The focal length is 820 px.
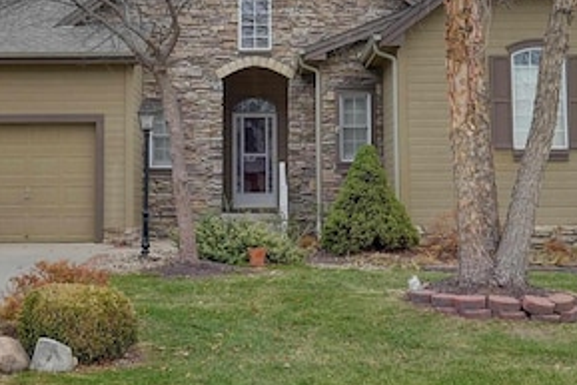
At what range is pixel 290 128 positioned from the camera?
54.2 feet

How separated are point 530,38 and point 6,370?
425 inches

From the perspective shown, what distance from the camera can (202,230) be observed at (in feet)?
41.0

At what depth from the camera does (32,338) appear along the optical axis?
21.5ft

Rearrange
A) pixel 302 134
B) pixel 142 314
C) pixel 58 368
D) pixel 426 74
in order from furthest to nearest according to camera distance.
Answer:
pixel 302 134 → pixel 426 74 → pixel 142 314 → pixel 58 368

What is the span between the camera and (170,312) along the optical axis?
834 centimetres

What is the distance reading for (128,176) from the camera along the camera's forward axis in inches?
587

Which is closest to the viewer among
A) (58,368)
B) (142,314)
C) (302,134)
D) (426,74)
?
(58,368)

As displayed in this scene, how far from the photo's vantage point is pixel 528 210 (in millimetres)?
9003

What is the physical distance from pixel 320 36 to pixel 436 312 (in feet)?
29.5

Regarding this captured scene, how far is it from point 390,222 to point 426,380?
6.77 meters

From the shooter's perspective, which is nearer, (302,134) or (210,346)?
(210,346)

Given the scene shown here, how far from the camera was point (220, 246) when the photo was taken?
12.1 m

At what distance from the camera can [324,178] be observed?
16076mm

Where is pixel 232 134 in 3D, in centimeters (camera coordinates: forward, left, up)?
(1843, 127, 133)

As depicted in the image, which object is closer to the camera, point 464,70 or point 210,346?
point 210,346

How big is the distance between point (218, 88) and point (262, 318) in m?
8.84

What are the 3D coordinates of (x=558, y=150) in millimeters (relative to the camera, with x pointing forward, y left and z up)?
(14004, -4543, 730)

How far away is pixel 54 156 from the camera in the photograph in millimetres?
14884

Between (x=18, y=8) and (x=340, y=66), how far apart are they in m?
6.39

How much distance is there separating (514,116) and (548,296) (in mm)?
5864

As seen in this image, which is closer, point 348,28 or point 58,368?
point 58,368

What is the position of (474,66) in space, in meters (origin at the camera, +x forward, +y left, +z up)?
(8.83, -2.00, 1.37)
